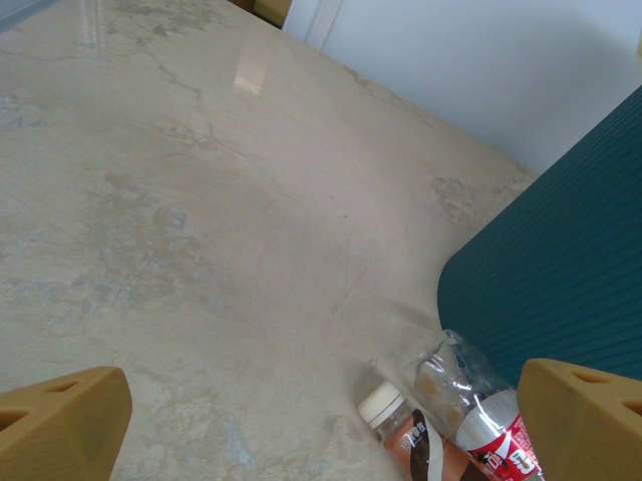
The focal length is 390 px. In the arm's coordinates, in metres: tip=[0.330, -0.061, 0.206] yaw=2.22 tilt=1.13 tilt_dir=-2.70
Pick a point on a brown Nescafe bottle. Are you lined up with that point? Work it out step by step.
Brown Nescafe bottle: pixel (424, 456)
Spot straight below the gripper: (191, 464)
Gap right in the picture ≈ 0.142 m
Gap up in the picture ≈ 0.009 m
Picture right, in the arm's axes = (cos(yaw), sin(yaw)) = (cos(2.22), sin(2.22)) = (-0.605, 0.797)
Picture up, in the arm's axes = (-sin(yaw), cos(yaw)) = (-0.797, -0.605)
Move = gap right · picture right + gap up · picture up = 0.142 · (-0.605, 0.797) + 0.009 · (-0.797, -0.605) = (-0.093, 0.108) m
Target = tip + move = (0.330, -0.061) + (-0.093, 0.108) = (0.237, 0.047) m
Length of the move = √((-0.093)² + 0.108²) = 0.143 m
Lined up (within 0.02 m)? 0.143 ≥ 0.02, so no
